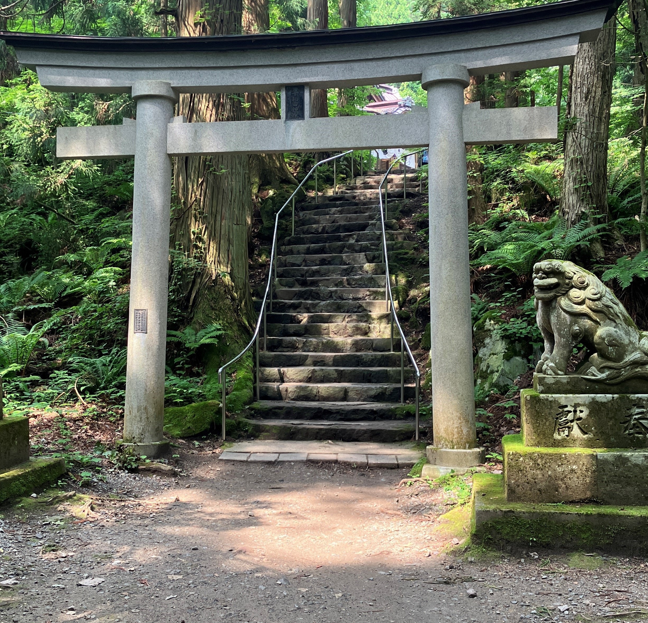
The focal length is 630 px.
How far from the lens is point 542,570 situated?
3.88 metres

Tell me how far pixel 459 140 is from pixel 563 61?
1.29 m

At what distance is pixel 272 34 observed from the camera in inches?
261

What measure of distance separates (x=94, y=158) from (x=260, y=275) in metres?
3.96

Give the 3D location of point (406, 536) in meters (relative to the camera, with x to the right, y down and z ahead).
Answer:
(0.62, 1.69, 4.80)

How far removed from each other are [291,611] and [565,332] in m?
2.58

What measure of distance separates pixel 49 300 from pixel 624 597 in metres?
8.88

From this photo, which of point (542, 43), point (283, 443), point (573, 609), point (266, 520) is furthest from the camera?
point (283, 443)

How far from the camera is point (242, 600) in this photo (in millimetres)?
3606

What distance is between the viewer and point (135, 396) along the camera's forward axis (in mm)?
6649

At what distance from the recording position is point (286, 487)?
20.2 ft

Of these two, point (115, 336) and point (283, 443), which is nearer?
point (283, 443)

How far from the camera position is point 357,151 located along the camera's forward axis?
15.4 metres

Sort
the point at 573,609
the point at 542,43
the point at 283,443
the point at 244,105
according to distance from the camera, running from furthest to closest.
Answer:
the point at 244,105, the point at 283,443, the point at 542,43, the point at 573,609

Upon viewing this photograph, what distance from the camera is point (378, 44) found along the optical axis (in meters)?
6.58

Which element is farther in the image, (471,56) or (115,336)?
(115,336)

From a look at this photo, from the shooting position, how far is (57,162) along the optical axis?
36.4 ft

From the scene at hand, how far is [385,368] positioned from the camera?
28.7ft

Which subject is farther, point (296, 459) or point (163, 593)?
point (296, 459)

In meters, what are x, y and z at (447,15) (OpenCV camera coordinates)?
(3.18, -7.64, 16.12)

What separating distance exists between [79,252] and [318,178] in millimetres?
6313

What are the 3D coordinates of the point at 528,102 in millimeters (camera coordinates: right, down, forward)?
(4617, -4717, 14207)

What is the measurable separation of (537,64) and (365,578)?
519 cm
